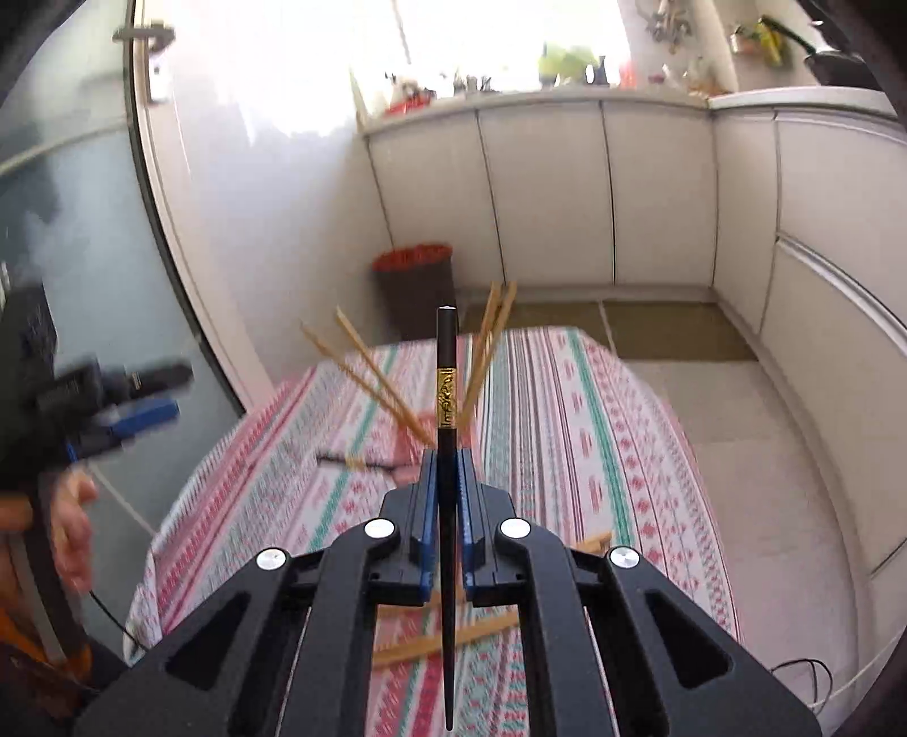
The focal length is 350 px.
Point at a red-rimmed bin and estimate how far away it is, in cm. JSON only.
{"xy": [414, 277], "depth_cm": 98.4}
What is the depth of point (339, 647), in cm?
4.2
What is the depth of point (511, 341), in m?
0.559
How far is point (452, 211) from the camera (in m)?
1.104
